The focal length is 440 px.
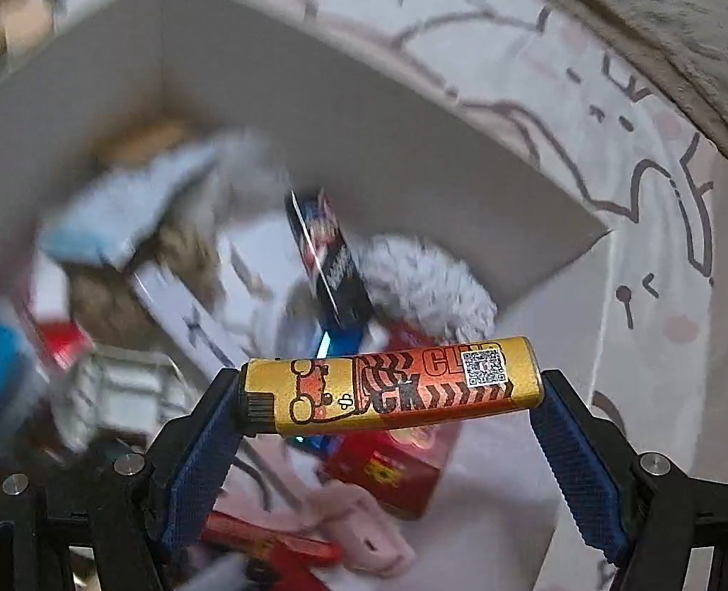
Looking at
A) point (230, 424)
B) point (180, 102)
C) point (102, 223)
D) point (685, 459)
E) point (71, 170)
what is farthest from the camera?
point (685, 459)

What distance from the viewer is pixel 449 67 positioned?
33.7 cm

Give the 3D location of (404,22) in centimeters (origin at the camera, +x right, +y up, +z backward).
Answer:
(3.4, 24.9, -34.4)

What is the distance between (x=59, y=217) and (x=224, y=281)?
9.7cm

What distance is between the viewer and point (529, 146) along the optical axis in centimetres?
32.9

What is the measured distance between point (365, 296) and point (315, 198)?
0.058 meters

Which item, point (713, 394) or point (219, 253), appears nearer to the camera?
point (219, 253)

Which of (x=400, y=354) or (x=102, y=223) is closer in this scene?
(x=400, y=354)

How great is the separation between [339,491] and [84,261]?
0.476 feet

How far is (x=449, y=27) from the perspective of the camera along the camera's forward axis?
0.360 m

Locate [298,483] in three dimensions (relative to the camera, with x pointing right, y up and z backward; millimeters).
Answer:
(-28, -79, -171)

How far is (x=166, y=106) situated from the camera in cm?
22.8

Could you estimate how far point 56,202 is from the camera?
18.6 cm

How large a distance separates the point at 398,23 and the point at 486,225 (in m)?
0.251

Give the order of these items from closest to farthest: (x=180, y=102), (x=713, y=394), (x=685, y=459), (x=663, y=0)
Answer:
1. (x=180, y=102)
2. (x=685, y=459)
3. (x=713, y=394)
4. (x=663, y=0)

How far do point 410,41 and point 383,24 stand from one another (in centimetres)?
3.0

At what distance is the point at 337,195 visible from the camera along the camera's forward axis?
23.4cm

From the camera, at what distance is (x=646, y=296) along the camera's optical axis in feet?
1.014

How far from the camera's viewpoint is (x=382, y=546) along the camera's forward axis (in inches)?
6.30

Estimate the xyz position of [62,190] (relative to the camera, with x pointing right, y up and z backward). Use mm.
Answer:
(-161, 52, -187)

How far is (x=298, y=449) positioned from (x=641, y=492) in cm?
14.3

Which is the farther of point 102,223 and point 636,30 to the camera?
point 636,30

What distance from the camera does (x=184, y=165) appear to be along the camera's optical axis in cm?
19.5
